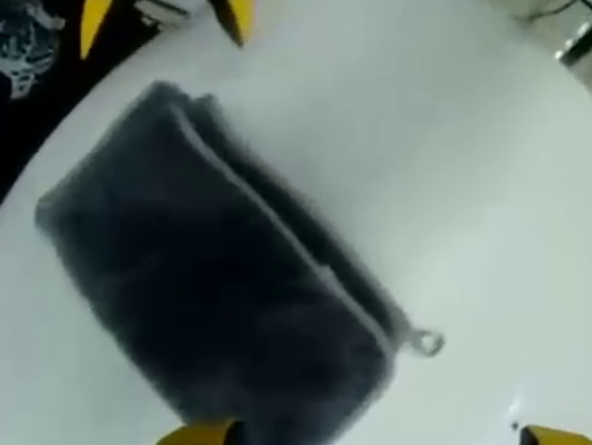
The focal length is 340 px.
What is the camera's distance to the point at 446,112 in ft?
1.061

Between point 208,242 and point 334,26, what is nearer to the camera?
point 208,242

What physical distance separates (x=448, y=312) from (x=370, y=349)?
0.283ft

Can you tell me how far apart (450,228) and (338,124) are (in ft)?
0.465

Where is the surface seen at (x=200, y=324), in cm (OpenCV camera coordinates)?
(-7.3, 7.2, 24.1)

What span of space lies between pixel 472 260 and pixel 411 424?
0.516 ft

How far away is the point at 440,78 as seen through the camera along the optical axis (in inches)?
13.25

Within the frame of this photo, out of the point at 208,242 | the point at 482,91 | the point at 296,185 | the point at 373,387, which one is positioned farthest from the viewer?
the point at 482,91

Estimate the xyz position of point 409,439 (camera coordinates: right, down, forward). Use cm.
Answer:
(8.9, 18.1, 23.5)

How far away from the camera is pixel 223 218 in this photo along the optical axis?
261 millimetres

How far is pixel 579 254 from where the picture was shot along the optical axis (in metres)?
0.283

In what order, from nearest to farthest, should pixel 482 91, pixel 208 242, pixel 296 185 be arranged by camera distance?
pixel 208 242 → pixel 296 185 → pixel 482 91

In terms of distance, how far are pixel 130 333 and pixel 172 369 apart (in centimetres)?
4.5

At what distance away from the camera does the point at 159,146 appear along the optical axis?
0.932 ft

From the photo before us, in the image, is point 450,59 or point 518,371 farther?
point 450,59

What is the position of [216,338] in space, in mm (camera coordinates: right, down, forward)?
(-61, 82, 238)

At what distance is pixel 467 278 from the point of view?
0.275 meters

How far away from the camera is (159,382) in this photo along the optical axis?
0.235 metres

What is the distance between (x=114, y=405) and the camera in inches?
9.51

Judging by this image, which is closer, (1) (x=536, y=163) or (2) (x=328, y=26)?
(1) (x=536, y=163)

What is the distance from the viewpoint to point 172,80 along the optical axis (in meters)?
0.329

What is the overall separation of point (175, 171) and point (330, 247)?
144mm

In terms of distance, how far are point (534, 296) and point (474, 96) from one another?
229 mm
